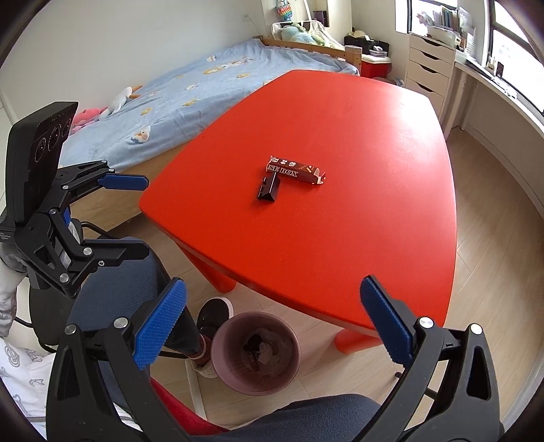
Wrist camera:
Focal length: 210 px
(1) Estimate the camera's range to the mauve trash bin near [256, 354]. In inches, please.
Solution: 21.7
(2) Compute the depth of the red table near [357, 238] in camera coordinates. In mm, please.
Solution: 240
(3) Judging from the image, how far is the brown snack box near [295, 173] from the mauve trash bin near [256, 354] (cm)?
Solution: 54.7
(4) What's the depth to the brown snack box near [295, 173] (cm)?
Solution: 30.3
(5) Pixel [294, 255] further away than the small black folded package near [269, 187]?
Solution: no
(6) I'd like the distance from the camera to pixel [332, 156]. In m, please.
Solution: 0.328
